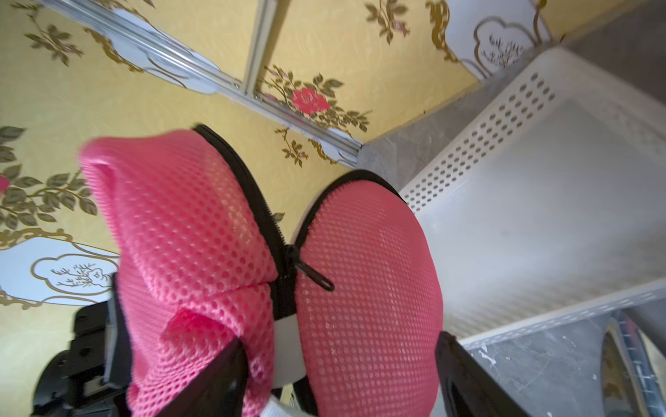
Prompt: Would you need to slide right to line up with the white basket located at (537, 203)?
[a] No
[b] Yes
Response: b

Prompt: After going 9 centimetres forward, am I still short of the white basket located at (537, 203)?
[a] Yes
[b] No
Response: a

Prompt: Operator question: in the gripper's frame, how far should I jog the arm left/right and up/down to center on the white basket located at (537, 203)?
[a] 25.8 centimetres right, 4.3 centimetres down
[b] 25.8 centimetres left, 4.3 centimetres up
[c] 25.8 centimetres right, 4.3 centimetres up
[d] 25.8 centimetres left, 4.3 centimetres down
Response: a

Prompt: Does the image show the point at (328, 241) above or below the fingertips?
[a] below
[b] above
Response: b

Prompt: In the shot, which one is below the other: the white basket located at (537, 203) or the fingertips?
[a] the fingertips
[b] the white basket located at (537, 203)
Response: a

